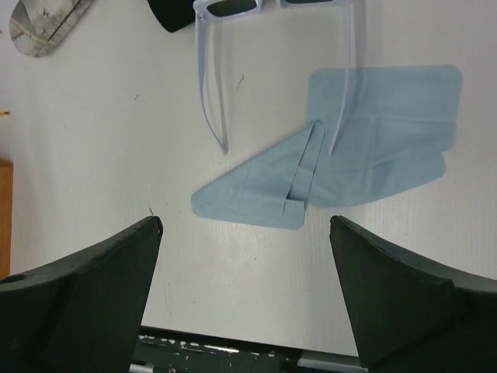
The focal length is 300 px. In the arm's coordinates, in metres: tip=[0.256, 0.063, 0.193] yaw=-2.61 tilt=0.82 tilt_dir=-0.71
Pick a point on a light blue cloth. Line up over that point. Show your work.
Light blue cloth: at (401, 113)
Where the gripper would land: (301, 183)
Error right in the image ≈ 0.093 m
Error up in the image ≈ 0.069 m
Image right, in the arm's axes = (cos(yaw), sin(yaw)) = (cos(-2.61), sin(-2.61)) = (-0.862, -0.507)
Image up, in the arm's axes = (-sin(yaw), cos(yaw)) = (0.507, -0.862)
Move = error right × image right + error up × image up = 0.093 × (-0.862, -0.507) + 0.069 × (0.507, -0.862) = (-0.045, -0.107) m
Goal = tip + move = (0.256, 0.063) + (-0.045, -0.107) = (0.211, -0.044) m
Distance to move = √((-0.045)² + (-0.107)²) = 0.116 m
Lined up before the move (within 0.02 m)? 0.116 ≥ 0.02, so no
